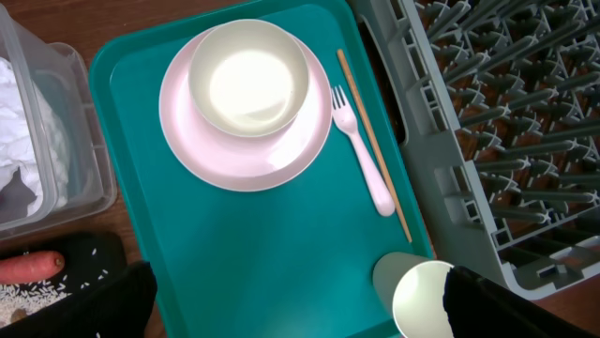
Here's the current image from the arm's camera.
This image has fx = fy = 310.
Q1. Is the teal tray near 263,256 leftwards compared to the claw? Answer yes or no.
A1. Yes.

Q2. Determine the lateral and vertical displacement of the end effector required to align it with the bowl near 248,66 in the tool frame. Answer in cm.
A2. In gripper coordinates, pointing the fingers straight at the bowl near 248,66 calls for a shift of 5.8 centimeters left and 2.6 centimeters up.

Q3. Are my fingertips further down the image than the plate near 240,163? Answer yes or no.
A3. Yes.

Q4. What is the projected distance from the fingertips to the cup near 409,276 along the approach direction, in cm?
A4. Estimated 13.2 centimeters.

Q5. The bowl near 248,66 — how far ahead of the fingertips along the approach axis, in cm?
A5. Close to 28.9 centimeters.

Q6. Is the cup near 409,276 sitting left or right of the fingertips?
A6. Going by the photo, right.

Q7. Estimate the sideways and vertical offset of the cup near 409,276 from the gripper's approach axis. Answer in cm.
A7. In the end effector's frame, pointing the fingers straight at the cup near 409,276 calls for a shift of 9.8 centimeters right and 13.4 centimeters down.

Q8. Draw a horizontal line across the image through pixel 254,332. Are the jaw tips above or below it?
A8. In the image, the jaw tips are above pixel 254,332.

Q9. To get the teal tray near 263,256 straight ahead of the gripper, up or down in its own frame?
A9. Move down.

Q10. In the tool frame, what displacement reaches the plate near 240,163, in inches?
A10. It's 2.6 inches left, 2.8 inches down and 9.3 inches forward in the gripper's frame.

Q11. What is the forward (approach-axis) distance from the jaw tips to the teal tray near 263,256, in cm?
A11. 19.4 centimeters from the fingertips.

